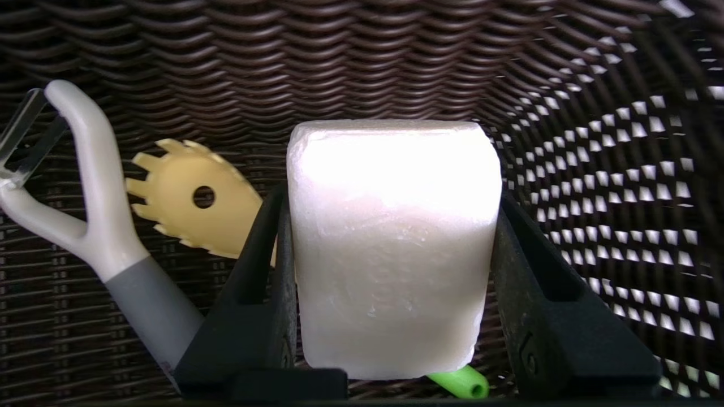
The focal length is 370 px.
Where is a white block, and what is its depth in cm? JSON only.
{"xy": [396, 178], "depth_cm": 10.5}
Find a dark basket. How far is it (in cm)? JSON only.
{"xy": [584, 79], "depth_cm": 14.5}
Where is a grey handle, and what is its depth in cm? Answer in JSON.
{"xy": [164, 318], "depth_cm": 12.3}
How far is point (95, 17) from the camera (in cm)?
9.8
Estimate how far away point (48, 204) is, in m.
0.151
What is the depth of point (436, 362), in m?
0.126
